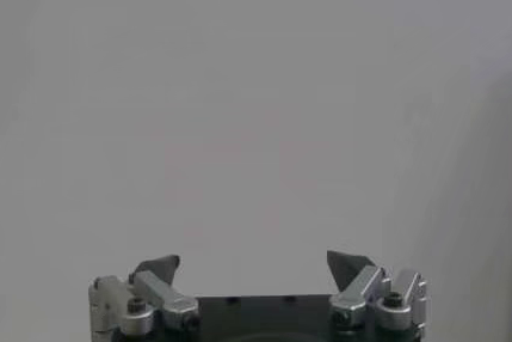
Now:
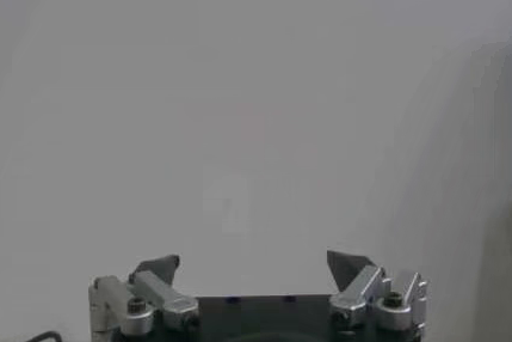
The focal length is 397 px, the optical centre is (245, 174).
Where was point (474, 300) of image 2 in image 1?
[503, 340]
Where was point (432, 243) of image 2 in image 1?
[458, 280]
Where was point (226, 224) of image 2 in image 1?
[245, 259]
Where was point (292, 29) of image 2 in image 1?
[312, 63]
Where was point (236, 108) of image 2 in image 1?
[256, 143]
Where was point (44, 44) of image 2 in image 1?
[69, 82]
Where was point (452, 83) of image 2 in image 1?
[477, 115]
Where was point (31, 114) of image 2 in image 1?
[55, 150]
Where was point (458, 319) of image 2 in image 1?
out of view
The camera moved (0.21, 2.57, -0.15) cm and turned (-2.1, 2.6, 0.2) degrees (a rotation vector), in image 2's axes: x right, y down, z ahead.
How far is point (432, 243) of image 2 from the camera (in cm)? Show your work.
Match in image 1: (458, 280)
Lens distortion: small
Corrected for the turn = (458, 280) rotated by (2.1, -2.6, -0.2) degrees = (434, 262)
Disparity in y = 262 - 243 = 19 px
Pixels from centre = 262 - 174 = 88 px
Depth = (focal length * move down - pixels from centre * move ahead) / disparity = (397 * 2.57 - 88 * (-0.15)) / 19 = (1020.29 - (-13.2)) / 19 = 1033.49 / 19 = 54.4 cm
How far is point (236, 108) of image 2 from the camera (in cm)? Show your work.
Match in image 1: (256, 143)
Lens distortion: small
Corrected for the turn = (256, 143) rotated by (2.1, -2.6, -0.2) degrees = (238, 128)
Disparity in y = 128 - 108 = 20 px
Pixels from centre = 128 - 174 = -46 px
Depth = (focal length * move down - pixels from centre * move ahead) / disparity = (397 * 2.57 - (-46) * (-0.15)) / 20 = (1020.29 - 6.9) / 20 = 1013.39 / 20 = 50.7 cm
